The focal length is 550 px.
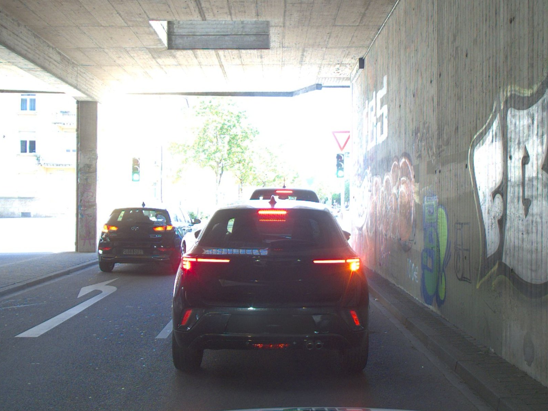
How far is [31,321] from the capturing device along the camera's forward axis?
7.14 meters

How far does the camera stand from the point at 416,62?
8604mm

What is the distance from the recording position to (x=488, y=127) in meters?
5.72

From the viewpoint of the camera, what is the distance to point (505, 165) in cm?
526

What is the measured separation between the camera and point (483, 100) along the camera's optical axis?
586 cm

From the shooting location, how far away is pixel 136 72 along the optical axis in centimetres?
1473

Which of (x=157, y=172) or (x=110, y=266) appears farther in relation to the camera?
(x=157, y=172)

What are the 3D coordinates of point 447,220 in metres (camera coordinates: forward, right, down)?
(7.02, 2.23, 0.18)

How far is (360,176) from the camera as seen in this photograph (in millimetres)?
14313

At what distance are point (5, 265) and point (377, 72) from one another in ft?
31.2

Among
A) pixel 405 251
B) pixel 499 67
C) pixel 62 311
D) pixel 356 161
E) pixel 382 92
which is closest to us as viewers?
pixel 499 67

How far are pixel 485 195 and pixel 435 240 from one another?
1903 mm

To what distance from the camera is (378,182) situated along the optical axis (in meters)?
11.8

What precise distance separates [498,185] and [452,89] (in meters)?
1.87

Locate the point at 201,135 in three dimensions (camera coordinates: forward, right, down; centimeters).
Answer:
(5590, -724, -675)

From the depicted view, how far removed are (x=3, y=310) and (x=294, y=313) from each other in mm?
5272

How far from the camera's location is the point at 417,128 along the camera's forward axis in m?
8.55

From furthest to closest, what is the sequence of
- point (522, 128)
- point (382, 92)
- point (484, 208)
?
1. point (382, 92)
2. point (484, 208)
3. point (522, 128)

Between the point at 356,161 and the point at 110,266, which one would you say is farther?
the point at 356,161

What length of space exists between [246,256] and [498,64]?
3143 millimetres

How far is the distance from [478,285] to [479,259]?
0.28 m

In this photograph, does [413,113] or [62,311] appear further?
[413,113]

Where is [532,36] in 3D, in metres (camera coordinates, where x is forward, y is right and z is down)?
(4.73, 2.26, -1.41)
